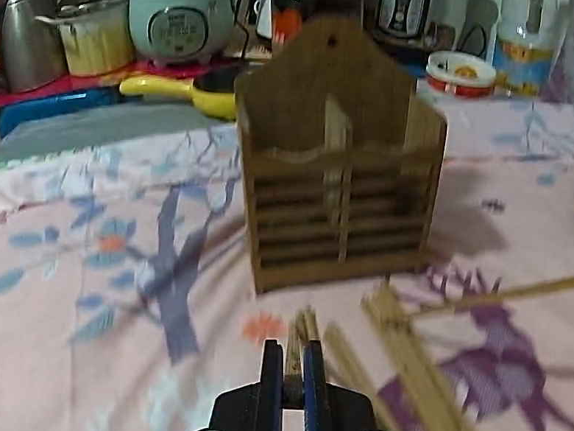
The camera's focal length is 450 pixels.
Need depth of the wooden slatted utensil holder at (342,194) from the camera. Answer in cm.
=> 31.7 cm
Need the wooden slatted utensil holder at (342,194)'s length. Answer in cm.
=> 20.3 cm
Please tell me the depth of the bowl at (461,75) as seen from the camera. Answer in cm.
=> 68.8 cm
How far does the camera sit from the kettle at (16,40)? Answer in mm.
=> 742 mm
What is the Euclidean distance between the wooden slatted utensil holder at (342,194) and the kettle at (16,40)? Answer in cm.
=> 83.3 cm
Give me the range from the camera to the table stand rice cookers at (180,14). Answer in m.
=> 0.752 m
